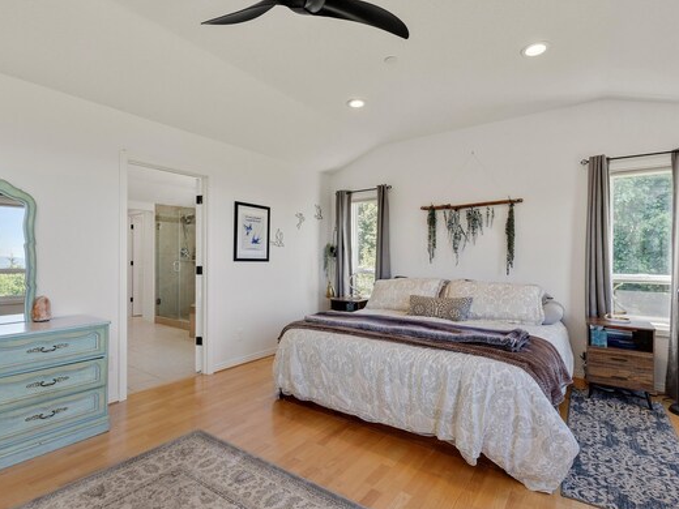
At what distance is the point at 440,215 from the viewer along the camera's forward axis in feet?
14.8

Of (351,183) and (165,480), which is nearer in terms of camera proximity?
(165,480)

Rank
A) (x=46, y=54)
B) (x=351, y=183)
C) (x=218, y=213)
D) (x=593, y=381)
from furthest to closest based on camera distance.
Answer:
(x=351, y=183) → (x=218, y=213) → (x=593, y=381) → (x=46, y=54)

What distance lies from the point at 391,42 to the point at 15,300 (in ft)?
10.6

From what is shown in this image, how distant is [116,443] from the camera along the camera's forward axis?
248 cm

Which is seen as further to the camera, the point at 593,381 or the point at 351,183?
the point at 351,183

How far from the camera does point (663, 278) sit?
10.9ft

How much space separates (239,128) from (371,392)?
9.64 feet

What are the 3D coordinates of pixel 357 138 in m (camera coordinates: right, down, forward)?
(0.23, -1.48, 4.63)

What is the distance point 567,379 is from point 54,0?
4.18m

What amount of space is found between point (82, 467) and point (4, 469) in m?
0.45

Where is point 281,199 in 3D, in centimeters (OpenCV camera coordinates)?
(-77, -74, 484)

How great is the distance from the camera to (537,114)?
3.90m

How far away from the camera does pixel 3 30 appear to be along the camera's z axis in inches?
88.5

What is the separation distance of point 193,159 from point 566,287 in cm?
409

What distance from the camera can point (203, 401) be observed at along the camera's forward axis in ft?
10.5

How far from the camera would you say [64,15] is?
220 cm

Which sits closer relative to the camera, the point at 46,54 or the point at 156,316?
the point at 46,54

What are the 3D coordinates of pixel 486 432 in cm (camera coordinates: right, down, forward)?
(85, 103, 206)

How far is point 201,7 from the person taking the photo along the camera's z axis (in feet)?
7.17

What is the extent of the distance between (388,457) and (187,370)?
8.85ft

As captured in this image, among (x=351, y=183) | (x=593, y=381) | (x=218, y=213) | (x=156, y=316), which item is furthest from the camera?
(x=156, y=316)

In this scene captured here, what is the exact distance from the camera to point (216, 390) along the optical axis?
11.3ft
